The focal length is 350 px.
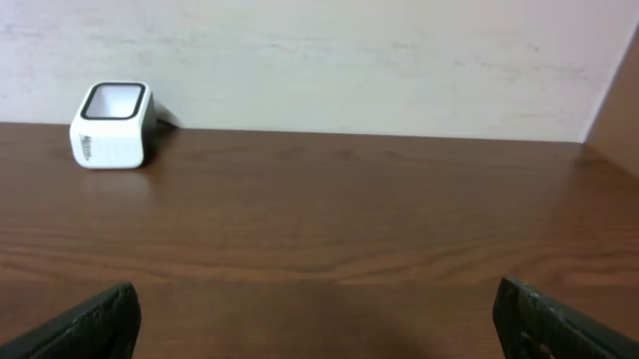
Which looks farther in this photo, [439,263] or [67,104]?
[67,104]

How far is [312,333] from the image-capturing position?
274 mm

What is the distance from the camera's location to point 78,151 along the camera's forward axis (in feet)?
1.441

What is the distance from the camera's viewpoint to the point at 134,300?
9.6cm

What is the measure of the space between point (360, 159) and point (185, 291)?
32.4 cm

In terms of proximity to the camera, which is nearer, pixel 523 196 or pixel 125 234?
pixel 125 234

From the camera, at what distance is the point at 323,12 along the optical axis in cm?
51.1

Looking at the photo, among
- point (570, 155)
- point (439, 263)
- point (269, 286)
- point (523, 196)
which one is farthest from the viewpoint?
point (570, 155)

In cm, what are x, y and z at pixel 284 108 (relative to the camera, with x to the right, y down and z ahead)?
(-5.9, -11.7, 58.3)

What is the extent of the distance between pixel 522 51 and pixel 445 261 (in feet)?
1.303

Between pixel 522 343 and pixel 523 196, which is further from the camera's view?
pixel 523 196

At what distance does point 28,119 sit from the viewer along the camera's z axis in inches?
22.40

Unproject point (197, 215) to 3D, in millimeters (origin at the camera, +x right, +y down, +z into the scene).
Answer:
(-137, 41, 392)

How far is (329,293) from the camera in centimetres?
31.0

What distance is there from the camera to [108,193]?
1.370ft

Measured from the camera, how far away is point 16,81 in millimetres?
538

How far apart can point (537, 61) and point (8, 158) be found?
2.627 feet

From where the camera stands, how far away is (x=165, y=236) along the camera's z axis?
1.174 ft

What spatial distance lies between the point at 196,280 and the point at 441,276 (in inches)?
8.99

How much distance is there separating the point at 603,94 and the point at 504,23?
233 mm

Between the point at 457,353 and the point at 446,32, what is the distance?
17.84 inches

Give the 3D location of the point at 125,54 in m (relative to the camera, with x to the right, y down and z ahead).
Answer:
(-0.296, -0.191, 0.526)

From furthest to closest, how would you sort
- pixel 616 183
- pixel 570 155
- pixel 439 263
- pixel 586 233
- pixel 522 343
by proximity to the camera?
pixel 570 155 > pixel 616 183 > pixel 586 233 > pixel 439 263 > pixel 522 343
